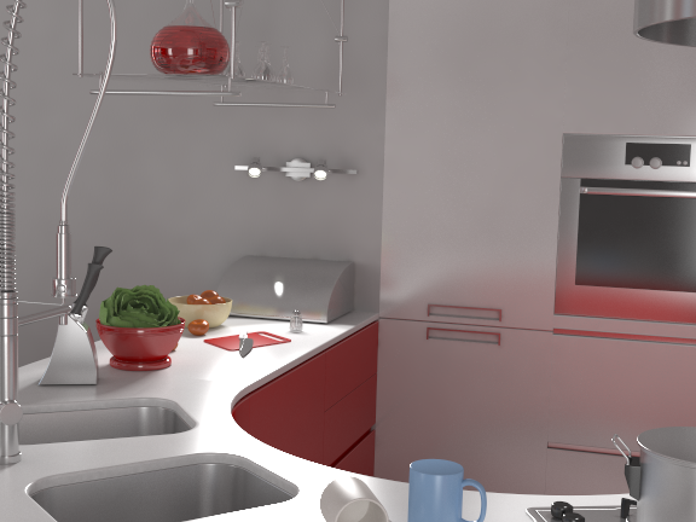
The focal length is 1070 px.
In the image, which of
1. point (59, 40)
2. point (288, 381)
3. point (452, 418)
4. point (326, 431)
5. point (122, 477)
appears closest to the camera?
point (122, 477)

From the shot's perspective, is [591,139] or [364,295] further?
[364,295]

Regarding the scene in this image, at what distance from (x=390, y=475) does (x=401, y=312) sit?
59 cm

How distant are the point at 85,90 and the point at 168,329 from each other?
1613 millimetres

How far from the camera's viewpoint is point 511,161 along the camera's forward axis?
3.56m

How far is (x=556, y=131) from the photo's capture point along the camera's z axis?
351 centimetres

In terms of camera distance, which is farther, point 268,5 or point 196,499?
point 268,5

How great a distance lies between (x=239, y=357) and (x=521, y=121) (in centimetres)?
128

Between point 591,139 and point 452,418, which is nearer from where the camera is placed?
point 591,139

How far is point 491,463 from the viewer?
3.68 meters

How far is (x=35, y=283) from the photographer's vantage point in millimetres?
4135

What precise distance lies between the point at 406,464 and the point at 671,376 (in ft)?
3.12

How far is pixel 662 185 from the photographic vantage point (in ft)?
11.3

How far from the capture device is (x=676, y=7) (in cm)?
146

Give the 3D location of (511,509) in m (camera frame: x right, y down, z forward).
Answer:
(0.27, 0.41, 1.77)

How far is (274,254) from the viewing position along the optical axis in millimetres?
3835

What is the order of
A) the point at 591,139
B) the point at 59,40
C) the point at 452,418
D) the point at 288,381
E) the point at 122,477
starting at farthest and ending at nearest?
the point at 59,40 → the point at 452,418 → the point at 591,139 → the point at 288,381 → the point at 122,477

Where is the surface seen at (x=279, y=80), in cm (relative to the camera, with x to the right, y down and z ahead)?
(-22, -58, 344)

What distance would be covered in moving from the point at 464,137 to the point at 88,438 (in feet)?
5.73

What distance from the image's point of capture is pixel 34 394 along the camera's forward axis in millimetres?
2438

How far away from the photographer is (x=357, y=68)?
3.68 m

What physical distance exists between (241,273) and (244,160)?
44cm

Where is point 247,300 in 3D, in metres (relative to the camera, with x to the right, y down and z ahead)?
(-0.34, 0.13, 3.56)
